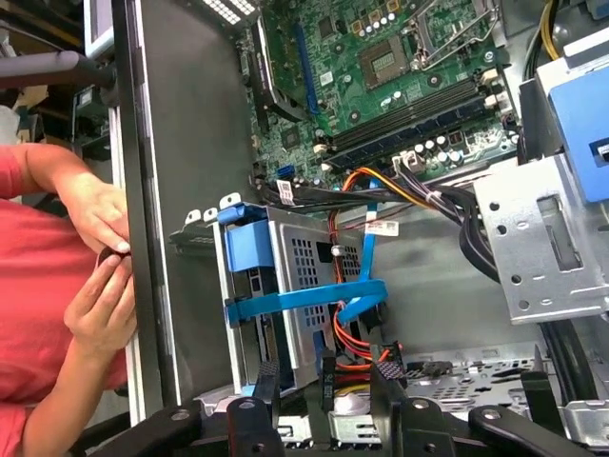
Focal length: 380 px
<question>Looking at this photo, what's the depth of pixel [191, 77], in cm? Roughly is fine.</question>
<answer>35 centimetres</answer>
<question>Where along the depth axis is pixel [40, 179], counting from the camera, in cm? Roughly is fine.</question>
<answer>70 centimetres</answer>
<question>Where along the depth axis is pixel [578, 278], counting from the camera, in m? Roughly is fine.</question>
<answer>0.14 metres</answer>
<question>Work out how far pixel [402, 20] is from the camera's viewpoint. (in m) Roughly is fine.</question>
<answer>0.34 metres</answer>
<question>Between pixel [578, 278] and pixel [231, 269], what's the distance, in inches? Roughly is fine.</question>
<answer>7 inches</answer>
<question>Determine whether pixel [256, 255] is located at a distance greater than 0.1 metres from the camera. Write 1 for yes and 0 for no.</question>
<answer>1</answer>
